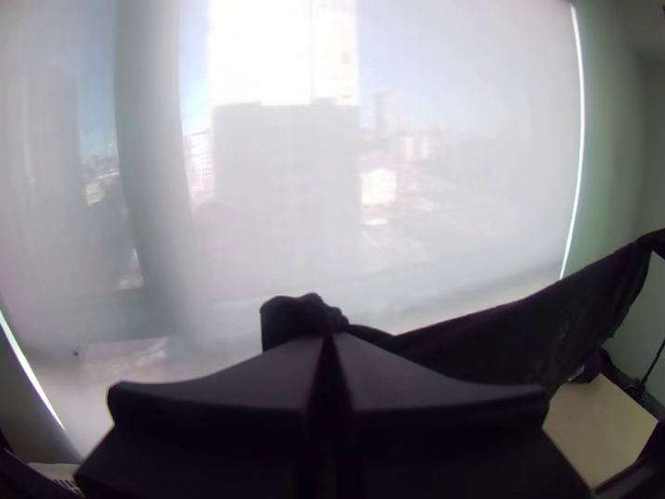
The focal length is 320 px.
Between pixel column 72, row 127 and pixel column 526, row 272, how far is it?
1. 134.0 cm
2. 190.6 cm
1
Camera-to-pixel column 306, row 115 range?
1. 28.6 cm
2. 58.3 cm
2
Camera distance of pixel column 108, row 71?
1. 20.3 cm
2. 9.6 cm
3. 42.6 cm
3
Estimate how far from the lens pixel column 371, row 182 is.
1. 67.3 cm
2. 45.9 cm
1
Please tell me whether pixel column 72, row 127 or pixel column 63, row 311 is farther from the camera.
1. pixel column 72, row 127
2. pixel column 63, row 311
2
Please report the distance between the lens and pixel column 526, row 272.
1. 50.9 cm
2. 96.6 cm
2
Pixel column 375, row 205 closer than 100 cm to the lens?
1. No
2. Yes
2
